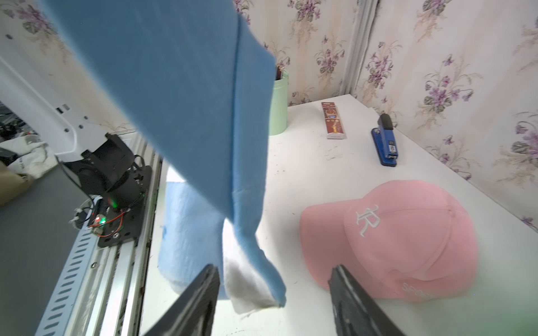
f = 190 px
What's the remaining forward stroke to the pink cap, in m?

0.136 m more.

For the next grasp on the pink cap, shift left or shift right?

Right for the pink cap.

